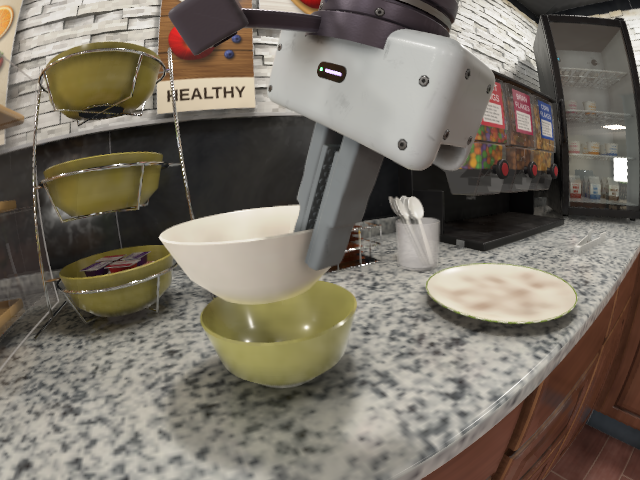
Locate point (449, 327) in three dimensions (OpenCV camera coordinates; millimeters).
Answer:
(152, 103, 334)

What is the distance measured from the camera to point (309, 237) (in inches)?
6.91

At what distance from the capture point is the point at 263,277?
0.590 ft

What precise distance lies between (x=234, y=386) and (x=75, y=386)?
181 millimetres

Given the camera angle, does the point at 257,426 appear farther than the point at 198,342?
No

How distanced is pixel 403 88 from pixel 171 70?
1.524ft

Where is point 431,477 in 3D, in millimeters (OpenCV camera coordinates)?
(100, 214, 210)

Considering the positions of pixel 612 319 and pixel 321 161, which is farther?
pixel 612 319

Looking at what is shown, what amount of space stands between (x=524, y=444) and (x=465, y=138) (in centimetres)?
51.3

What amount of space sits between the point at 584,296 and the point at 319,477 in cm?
44.0

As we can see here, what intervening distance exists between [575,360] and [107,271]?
76.7 cm

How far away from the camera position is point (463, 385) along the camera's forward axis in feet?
0.754

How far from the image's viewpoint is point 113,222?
0.592m

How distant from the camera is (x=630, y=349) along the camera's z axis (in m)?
0.713

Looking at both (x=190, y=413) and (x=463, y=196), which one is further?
(x=463, y=196)

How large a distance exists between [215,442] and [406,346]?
21.0 cm

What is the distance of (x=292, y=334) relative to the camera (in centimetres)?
32.6

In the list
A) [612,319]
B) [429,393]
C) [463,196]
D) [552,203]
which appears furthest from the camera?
[552,203]

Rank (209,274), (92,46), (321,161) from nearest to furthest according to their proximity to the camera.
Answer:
(321,161) < (209,274) < (92,46)

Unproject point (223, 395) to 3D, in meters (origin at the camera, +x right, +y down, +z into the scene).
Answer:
(-0.086, 0.138, 0.244)

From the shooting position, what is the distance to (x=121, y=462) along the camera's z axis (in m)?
0.152

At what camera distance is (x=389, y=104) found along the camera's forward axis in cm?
10.5

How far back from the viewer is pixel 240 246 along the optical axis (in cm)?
16.3
